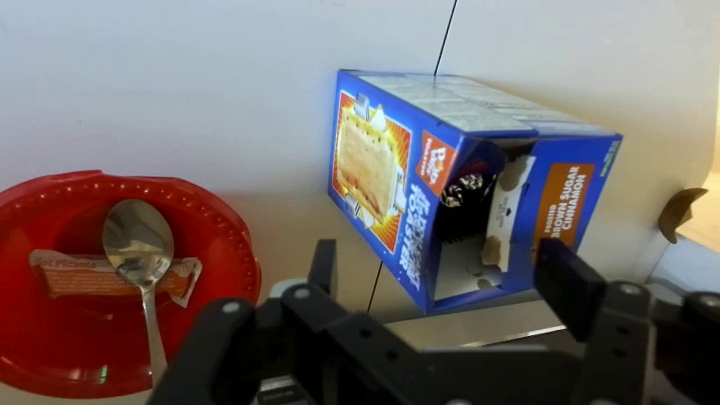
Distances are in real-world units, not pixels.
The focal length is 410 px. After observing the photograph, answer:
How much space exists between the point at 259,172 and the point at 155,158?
6.2cm

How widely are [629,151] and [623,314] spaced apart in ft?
1.324

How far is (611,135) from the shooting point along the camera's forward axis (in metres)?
0.190

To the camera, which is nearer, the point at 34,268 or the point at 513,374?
the point at 513,374

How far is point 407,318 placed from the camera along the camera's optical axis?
15.80 inches

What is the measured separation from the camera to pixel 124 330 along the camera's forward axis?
0.262m

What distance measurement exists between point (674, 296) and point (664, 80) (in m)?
0.273

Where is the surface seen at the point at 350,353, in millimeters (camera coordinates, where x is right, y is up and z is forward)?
(-3, -31, 86)

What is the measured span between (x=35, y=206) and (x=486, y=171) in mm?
206

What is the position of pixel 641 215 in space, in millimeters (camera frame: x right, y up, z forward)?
(336, -12, 497)

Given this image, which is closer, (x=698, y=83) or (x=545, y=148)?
(x=545, y=148)

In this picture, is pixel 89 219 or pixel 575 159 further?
pixel 89 219

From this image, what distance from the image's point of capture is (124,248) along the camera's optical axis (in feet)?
0.774

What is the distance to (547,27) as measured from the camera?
0.319 m

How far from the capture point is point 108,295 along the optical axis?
0.843ft

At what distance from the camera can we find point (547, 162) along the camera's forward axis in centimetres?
18.9

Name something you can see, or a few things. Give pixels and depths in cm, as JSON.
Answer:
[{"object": "small brown scrap", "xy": [680, 212], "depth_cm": 49.7}, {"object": "shiny silvery wrapper", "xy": [463, 190], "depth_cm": 20.3}, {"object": "spoon", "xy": [141, 242], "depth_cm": 23.7}, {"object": "red bowl", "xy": [225, 236], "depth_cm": 23.0}]

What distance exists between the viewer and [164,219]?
245 millimetres
